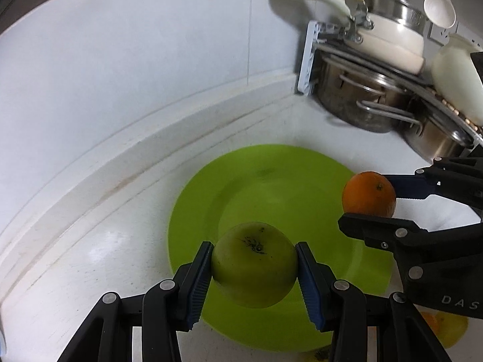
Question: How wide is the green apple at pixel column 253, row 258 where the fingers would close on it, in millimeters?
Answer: 44

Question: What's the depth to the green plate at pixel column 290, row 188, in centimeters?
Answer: 22.9

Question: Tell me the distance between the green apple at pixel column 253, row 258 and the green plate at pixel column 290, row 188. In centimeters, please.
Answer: 14.6

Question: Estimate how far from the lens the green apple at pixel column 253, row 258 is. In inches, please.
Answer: 3.7

